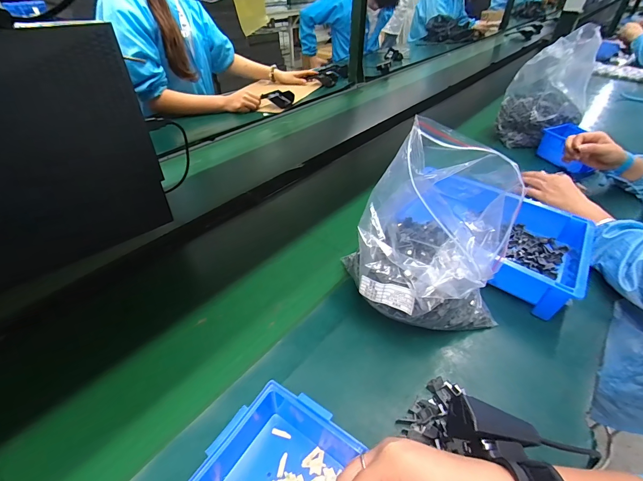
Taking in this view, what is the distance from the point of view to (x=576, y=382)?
1.394 feet

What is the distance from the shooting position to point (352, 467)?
0.24 m

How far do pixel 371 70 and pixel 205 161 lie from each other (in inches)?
64.38

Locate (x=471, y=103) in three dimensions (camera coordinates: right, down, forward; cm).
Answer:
(71.2, -65.1, 154.6)

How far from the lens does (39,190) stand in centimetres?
44.9

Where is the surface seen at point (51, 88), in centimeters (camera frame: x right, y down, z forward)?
(-33.8, -19.1, 40.7)

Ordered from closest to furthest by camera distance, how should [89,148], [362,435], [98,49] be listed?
[362,435] < [98,49] < [89,148]

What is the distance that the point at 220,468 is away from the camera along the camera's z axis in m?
0.33

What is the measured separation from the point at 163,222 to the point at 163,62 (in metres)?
0.80

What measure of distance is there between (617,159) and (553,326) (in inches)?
19.92

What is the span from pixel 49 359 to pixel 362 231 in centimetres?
51.9

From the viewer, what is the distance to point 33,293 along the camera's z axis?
1.585 feet

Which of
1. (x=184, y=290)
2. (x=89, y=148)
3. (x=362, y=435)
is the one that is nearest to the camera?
(x=362, y=435)

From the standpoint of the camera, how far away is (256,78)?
4.827 ft

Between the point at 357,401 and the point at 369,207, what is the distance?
0.23 m

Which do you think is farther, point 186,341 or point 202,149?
point 202,149

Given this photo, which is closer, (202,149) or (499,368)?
(499,368)

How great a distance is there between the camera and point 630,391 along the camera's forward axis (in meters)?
0.65

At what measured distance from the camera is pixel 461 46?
2.37 metres

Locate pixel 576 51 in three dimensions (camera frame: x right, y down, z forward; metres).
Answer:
(0.655, -0.485, 0.833)

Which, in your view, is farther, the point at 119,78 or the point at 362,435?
the point at 119,78

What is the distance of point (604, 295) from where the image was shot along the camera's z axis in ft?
1.72

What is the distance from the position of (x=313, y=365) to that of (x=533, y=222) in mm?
531
